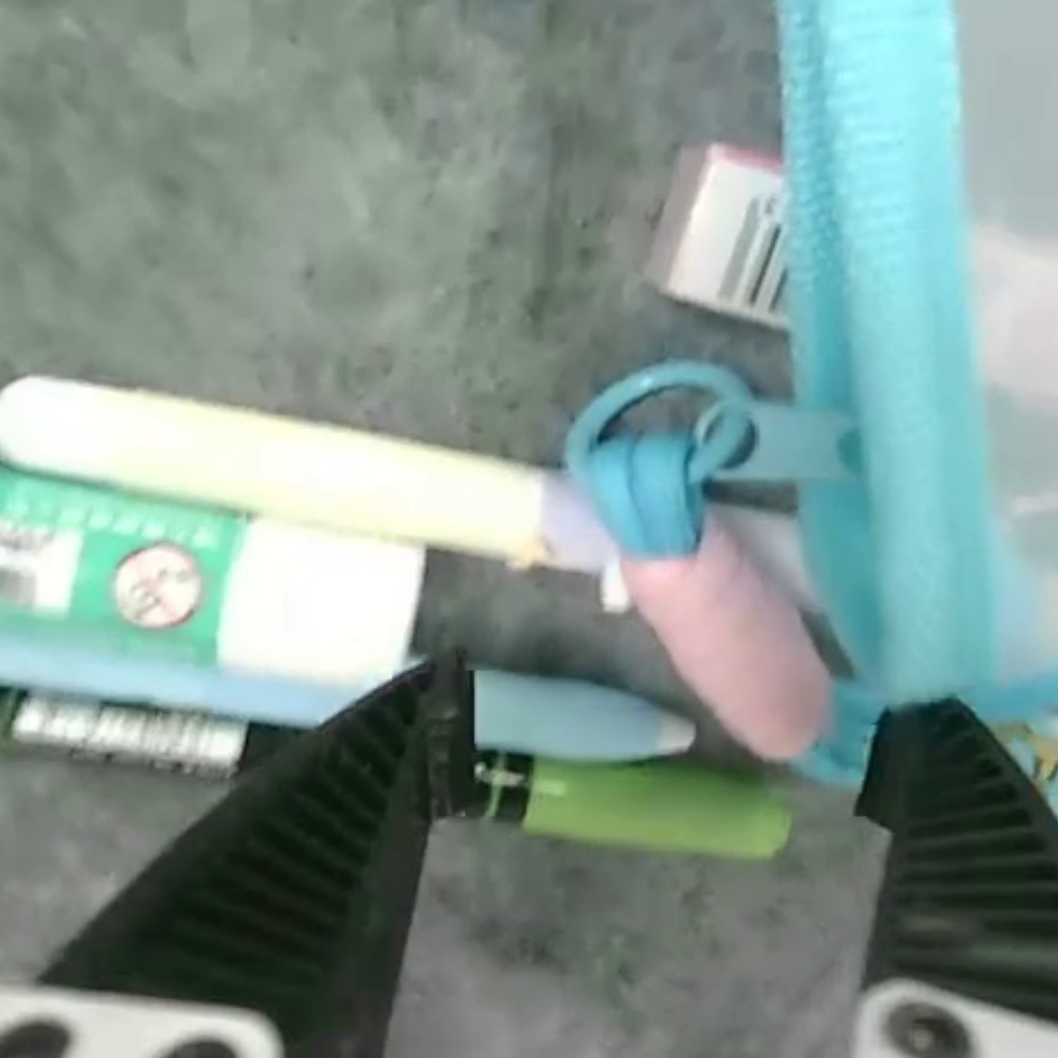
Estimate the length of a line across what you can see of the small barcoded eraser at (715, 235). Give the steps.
Real size ≈ 1.8 cm
Opposite edges: (715, 144), (715, 311)
Size in pixels = 311 − 144 = 167 px
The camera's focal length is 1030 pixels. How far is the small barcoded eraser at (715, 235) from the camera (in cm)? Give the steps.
Distance = focal length × real size ÷ size in pixels = 1030 × 1.8 ÷ 167 = 11.1 cm
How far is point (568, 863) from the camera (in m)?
0.17
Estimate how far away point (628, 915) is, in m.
0.17
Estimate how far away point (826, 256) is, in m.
0.11
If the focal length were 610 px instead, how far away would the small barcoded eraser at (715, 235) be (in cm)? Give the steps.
Distance = focal length × real size ÷ size in pixels = 610 × 1.8 ÷ 167 = 6.6 cm
